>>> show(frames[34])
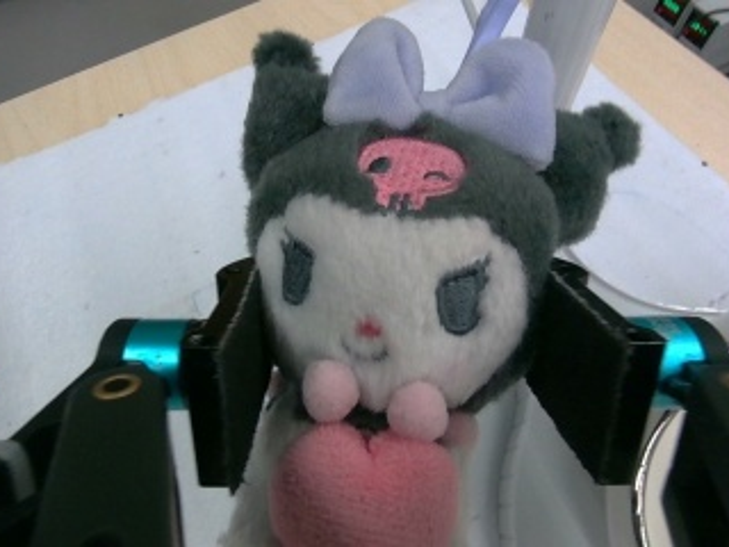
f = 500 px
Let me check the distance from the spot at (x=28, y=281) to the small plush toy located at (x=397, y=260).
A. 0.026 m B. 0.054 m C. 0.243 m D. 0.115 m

C.

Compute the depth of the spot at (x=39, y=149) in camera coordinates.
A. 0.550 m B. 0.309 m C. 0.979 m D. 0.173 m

B.

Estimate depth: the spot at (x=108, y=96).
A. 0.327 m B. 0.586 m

A.

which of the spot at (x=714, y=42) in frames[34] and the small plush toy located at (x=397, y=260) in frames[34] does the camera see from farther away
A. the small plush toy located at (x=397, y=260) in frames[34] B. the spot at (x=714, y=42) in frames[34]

B.

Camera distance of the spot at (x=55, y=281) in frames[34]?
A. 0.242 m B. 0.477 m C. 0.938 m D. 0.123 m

A.

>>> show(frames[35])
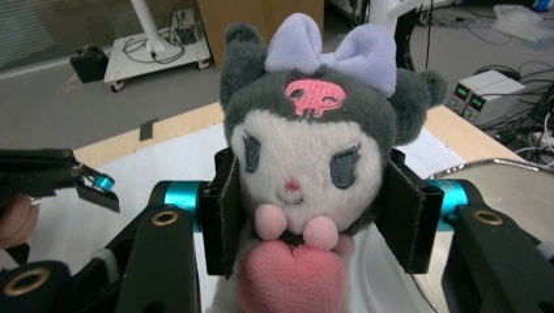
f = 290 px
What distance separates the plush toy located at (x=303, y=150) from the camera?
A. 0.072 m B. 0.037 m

A.

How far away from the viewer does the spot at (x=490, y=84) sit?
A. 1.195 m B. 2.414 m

A.

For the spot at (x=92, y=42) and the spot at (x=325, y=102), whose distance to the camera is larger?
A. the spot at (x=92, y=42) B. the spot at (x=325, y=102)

A.

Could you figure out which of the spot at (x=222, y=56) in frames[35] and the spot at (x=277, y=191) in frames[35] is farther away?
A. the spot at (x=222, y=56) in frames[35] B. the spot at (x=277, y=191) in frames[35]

A.

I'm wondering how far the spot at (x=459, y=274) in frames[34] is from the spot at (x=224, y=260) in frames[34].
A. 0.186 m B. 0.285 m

A.

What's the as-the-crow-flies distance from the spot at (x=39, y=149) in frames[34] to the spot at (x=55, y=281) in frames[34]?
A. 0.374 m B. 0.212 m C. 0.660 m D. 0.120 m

D.

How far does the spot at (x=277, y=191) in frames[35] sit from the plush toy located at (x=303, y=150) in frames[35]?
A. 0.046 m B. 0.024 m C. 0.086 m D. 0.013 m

D.

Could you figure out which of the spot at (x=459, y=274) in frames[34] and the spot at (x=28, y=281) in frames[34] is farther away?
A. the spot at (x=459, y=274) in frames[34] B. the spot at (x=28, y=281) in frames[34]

B.

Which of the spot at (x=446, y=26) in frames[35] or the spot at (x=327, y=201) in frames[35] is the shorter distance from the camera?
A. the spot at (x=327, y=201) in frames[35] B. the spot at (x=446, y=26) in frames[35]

A.

